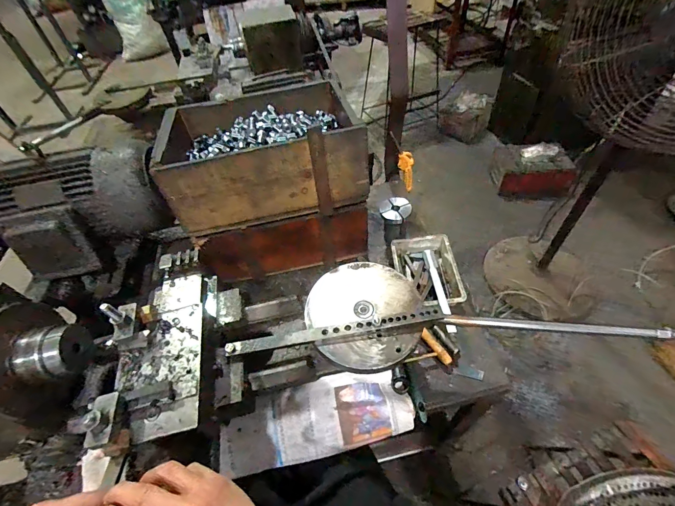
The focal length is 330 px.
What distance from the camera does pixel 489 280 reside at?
5.144 ft

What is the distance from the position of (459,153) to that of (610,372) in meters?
1.500

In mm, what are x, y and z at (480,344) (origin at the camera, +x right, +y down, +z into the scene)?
(270, 173, 627)

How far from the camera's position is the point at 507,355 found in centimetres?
136.2

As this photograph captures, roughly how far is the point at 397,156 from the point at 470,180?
1419 mm

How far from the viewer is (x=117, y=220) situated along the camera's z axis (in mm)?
711

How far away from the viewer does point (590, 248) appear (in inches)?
64.16

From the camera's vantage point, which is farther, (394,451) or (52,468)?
(394,451)

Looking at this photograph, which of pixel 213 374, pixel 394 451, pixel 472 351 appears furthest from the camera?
pixel 394 451

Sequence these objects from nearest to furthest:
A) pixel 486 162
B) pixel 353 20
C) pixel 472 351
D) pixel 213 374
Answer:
pixel 213 374
pixel 472 351
pixel 353 20
pixel 486 162

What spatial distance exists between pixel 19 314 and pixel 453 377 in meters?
0.679

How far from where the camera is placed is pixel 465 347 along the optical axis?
629 mm

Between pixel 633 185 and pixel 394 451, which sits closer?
pixel 394 451

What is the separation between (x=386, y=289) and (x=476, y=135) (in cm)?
220.9

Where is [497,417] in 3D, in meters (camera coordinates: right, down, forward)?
(0.561, 0.579, 1.165)

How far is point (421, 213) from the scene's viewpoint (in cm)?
213.2

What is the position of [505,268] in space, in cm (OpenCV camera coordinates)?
(77.3, 7.3, 152.5)

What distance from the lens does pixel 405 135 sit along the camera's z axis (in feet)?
8.520

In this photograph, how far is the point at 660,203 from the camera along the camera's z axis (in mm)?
1698

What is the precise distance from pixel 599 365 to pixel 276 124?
63.48 inches

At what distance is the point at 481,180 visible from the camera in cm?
206.0

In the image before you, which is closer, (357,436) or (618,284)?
(357,436)

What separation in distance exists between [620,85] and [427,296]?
1.545m
